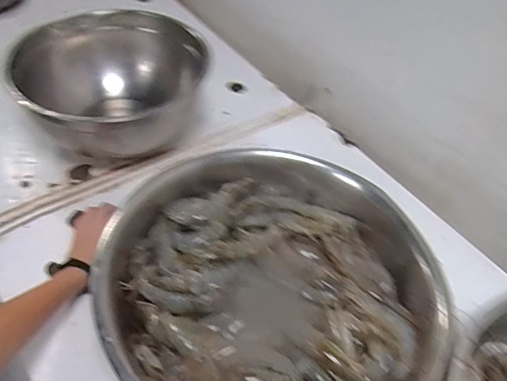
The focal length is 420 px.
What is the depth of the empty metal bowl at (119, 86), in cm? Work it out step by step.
Opposite edges: (5, 65), (209, 65)
Real size ≈ 35.8 cm
Apparent size = 209 − 5 = 204 px
Depth = focal length × real size ÷ apparent size = 420 × 35.8 ÷ 204 = 73.7 cm
